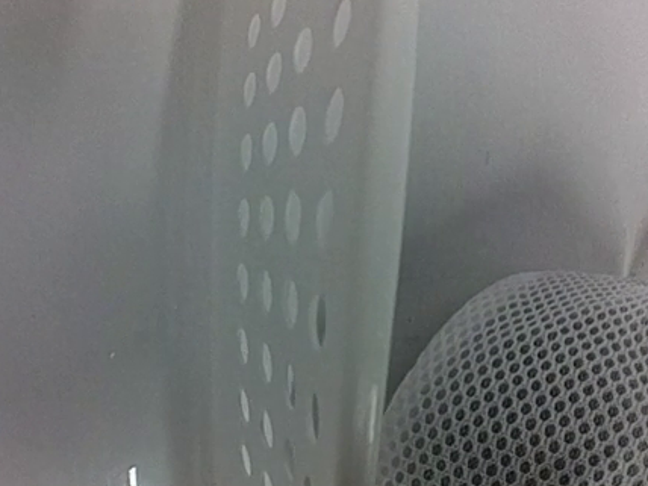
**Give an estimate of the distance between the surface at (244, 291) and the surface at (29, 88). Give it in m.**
0.080

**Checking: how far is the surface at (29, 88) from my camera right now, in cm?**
11.8

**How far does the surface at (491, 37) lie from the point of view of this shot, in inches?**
7.2

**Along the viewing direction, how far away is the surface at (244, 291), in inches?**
5.2

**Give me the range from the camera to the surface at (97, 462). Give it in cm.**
13.0

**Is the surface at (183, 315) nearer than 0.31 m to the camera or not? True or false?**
true

